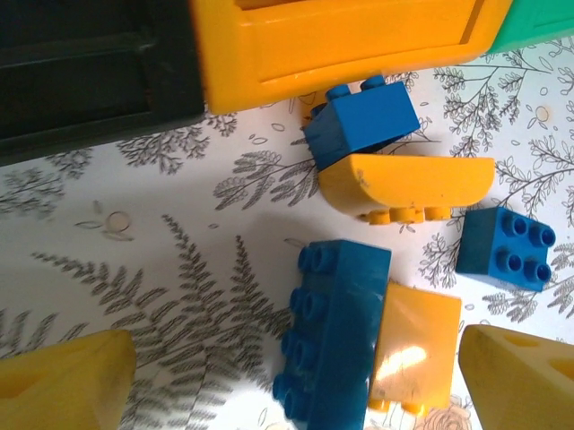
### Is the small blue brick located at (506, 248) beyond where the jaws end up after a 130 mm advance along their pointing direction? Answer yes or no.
no

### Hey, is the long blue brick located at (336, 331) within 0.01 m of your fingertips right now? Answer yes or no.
no

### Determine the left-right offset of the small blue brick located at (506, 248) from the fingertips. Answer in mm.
92 mm to the right

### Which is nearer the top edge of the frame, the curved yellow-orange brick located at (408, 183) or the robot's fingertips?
the curved yellow-orange brick located at (408, 183)

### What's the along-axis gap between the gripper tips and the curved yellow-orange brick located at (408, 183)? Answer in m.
0.048 m

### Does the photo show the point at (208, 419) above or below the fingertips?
below

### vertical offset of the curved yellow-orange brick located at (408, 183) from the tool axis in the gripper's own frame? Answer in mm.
28 mm up

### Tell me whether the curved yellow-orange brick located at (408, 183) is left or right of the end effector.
right

